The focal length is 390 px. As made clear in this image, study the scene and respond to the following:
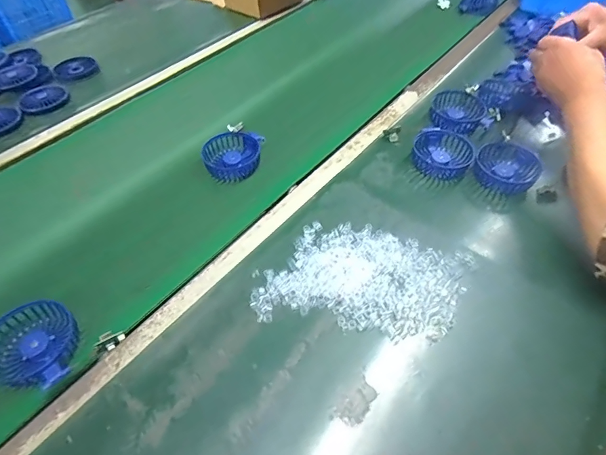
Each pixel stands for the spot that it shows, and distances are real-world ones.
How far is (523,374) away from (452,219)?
0.211 metres

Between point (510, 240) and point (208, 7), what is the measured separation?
0.923m

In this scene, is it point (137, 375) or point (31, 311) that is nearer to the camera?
point (137, 375)

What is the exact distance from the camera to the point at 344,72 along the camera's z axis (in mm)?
1071

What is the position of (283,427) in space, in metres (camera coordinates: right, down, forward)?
(-0.019, 0.191, 0.374)

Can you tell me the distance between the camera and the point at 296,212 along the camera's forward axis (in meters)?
0.539

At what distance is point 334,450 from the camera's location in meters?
0.362

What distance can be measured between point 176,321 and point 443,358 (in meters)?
0.297

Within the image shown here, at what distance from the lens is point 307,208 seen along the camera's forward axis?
0.543 metres

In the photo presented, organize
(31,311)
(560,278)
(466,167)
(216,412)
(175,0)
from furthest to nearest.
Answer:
1. (175,0)
2. (466,167)
3. (560,278)
4. (31,311)
5. (216,412)

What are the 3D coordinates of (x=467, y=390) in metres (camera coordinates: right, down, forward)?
(0.168, 0.167, 0.400)

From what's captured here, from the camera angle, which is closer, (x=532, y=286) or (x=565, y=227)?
(x=532, y=286)

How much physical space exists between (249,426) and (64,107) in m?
0.701

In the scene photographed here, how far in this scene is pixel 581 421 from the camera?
376 millimetres

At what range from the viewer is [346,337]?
42.7 centimetres

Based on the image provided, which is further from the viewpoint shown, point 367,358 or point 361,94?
point 361,94

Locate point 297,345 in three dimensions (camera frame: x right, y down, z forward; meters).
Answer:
(-0.006, 0.128, 0.424)

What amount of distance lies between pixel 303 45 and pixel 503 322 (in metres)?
0.837

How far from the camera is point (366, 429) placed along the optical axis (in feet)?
1.220

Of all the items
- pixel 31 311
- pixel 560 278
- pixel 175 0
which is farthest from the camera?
pixel 175 0

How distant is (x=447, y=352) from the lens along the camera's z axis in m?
0.421

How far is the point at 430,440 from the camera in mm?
370

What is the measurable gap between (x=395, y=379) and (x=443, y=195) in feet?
0.938
